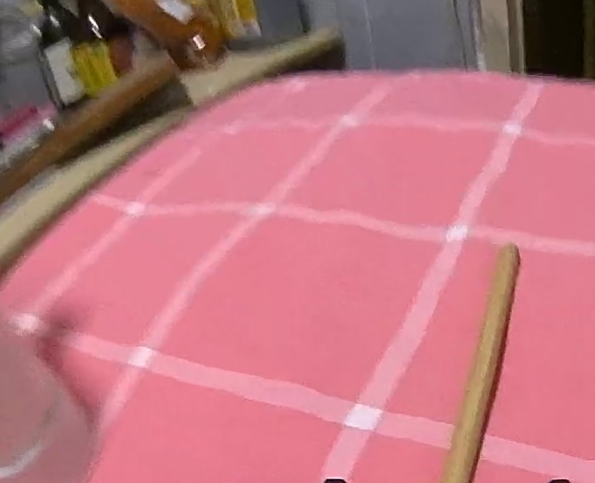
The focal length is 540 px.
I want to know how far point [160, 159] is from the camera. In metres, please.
~0.403 metres.

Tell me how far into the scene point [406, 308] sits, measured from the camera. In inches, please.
~8.0 inches.

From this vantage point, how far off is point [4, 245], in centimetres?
~42.0 centimetres.

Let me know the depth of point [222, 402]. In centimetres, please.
~19.1 centimetres.

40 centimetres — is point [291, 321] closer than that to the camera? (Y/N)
Y.

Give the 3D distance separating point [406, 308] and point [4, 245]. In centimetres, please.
~37.2 centimetres.

